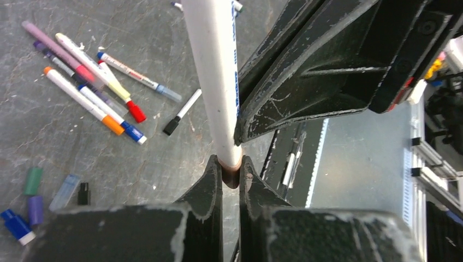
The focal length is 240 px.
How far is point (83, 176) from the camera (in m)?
0.299
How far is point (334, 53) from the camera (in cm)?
10.5
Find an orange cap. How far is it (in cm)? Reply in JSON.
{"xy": [108, 120], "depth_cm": 32.1}
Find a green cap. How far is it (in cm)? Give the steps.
Position in the image: (34, 176)
Endpoints: (30, 195), (36, 167)
Size in the image = sqrt((36 - 30)**2 + (195 - 167)**2) = 29 px
Actual size ~ 3.1 cm
Distance from the camera = focal length * actual size / size in the image = 240 * 3.1 / 29 = 25.7 cm
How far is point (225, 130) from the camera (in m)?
0.092
